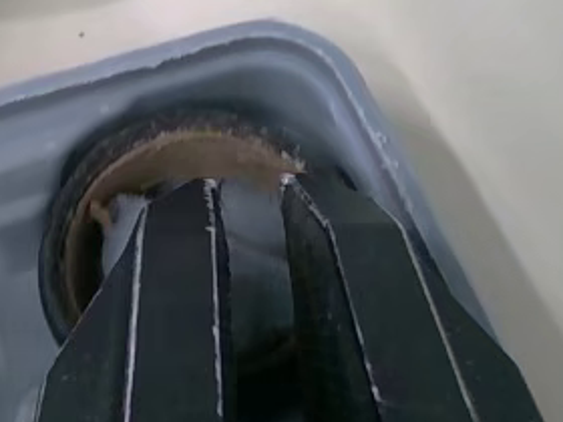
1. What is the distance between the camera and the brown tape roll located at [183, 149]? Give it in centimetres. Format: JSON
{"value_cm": 10.9}
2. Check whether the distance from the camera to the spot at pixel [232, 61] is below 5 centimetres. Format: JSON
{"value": false}
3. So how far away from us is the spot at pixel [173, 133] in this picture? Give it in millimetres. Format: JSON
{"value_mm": 108}
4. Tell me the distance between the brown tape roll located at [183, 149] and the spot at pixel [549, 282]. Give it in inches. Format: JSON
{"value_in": 2.1}
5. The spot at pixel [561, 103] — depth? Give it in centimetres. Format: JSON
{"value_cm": 13.0}
